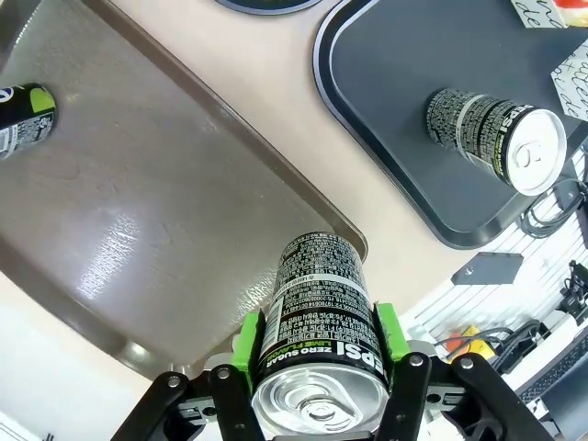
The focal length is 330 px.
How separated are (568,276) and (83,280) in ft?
3.01

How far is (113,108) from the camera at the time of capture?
21.7 centimetres

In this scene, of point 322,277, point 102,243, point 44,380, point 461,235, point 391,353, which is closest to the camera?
point 391,353

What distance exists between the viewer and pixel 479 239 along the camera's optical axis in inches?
12.18

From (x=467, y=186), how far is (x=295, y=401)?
0.870 feet

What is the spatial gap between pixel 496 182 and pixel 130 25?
0.35 meters

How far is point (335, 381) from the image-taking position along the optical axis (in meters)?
0.10

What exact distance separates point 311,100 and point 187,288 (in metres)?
0.20

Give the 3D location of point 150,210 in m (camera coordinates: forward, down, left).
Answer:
(0.262, -0.023, 0.128)

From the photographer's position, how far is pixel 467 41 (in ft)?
0.72

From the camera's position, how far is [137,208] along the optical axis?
0.26 m

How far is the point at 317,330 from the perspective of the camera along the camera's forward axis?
108mm

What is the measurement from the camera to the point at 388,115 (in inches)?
9.70

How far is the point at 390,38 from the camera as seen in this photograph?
0.22 metres

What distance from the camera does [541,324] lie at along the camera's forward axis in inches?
26.29

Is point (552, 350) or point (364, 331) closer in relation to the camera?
point (364, 331)

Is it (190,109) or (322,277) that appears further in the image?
(190,109)

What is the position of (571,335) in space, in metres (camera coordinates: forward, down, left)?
(0.654, 0.265, -0.728)

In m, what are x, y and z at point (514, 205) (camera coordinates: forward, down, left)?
(0.302, -0.034, -0.226)

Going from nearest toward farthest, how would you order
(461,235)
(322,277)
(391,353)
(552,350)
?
(391,353) → (322,277) → (461,235) → (552,350)

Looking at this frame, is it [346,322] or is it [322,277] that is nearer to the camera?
[346,322]

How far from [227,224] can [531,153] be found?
9.17 inches

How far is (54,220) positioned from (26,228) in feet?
0.14
